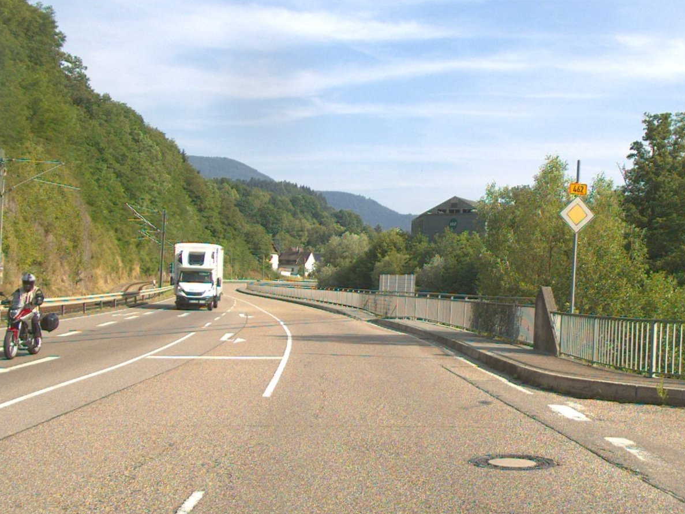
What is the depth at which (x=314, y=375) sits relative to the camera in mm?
17494

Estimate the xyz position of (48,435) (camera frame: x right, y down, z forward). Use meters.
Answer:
(-3.13, 1.82, 10.24)

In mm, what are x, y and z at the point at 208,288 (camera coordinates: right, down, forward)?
(-7652, 1725, 54286)

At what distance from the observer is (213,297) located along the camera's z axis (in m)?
55.6

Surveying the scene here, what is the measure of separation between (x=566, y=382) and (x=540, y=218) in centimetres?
1099

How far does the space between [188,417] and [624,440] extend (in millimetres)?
5228

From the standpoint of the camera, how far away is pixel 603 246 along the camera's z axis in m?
24.7

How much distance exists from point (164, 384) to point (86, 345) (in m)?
11.8

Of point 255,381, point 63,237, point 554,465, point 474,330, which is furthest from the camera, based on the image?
point 63,237

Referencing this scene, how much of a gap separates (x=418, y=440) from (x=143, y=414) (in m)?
3.95

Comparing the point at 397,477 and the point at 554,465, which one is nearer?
the point at 397,477

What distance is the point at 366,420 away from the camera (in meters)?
11.2

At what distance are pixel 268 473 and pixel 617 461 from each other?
3271mm

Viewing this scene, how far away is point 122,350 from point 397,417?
14444 mm

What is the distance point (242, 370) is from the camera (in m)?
18.7

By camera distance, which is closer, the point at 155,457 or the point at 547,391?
the point at 155,457

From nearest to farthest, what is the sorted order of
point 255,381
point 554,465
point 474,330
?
point 554,465, point 255,381, point 474,330

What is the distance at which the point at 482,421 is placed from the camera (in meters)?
11.1

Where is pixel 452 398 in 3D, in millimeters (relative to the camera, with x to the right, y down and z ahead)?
(1614, 1984, 13588)

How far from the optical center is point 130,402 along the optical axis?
42.9 feet

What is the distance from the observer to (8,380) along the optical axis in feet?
53.5

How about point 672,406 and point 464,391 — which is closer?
point 672,406

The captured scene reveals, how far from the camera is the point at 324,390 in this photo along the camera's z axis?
1466 centimetres
